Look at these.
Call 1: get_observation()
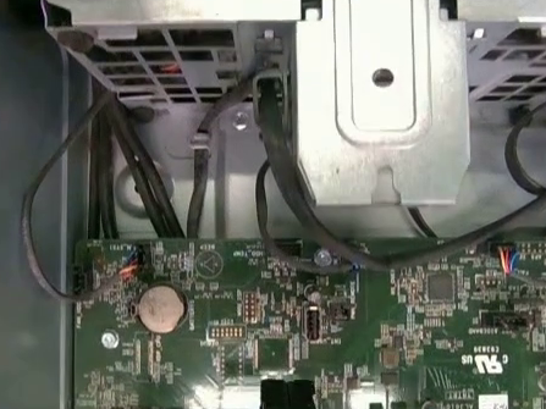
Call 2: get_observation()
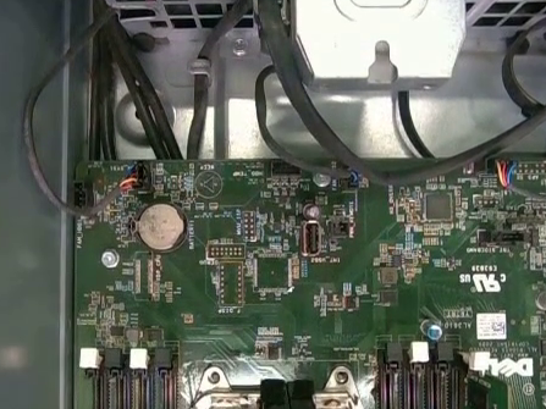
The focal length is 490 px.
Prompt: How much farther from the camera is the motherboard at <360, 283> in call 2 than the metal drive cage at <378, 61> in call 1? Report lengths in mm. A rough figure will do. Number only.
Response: 78

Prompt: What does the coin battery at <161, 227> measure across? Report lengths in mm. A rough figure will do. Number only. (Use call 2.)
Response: 22

